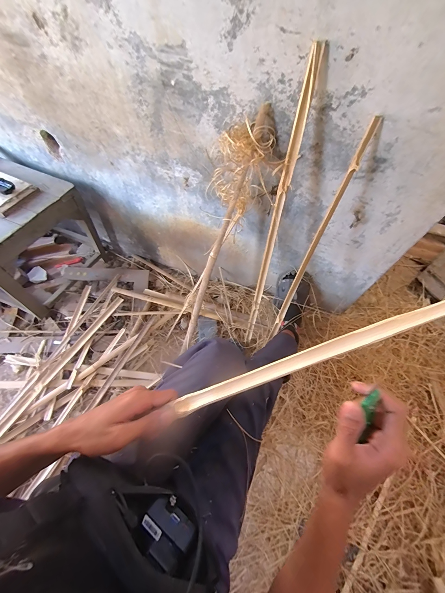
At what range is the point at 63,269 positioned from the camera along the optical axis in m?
1.180

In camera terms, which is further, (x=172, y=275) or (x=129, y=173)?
(x=172, y=275)

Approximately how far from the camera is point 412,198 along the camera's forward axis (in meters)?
0.595

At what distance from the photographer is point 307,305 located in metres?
0.964

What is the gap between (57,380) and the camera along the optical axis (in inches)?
35.54

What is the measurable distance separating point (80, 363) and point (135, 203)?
0.660 metres

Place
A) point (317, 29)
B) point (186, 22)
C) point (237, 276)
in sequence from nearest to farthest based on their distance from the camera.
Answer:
point (317, 29) → point (186, 22) → point (237, 276)

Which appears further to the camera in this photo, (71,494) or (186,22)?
(186,22)

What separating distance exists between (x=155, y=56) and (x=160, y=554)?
904 mm

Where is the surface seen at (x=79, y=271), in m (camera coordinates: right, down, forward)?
(-0.687, -0.118, 1.150)

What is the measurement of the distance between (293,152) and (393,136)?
0.205 meters

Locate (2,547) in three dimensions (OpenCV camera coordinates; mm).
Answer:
(-198, 227, 216)

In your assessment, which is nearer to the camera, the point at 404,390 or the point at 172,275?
the point at 404,390

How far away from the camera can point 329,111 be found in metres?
0.514

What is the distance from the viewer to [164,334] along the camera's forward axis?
41.62 inches

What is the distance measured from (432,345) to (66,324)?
62.49 inches

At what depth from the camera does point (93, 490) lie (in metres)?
0.317

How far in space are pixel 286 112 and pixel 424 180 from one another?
0.358 meters

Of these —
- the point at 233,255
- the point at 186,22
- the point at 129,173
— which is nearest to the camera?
the point at 186,22

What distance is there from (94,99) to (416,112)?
79.2 cm

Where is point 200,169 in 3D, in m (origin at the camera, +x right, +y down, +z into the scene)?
(-0.068, -0.387, 0.733)

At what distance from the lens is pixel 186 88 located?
22.61 inches

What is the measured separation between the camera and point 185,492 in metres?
0.458
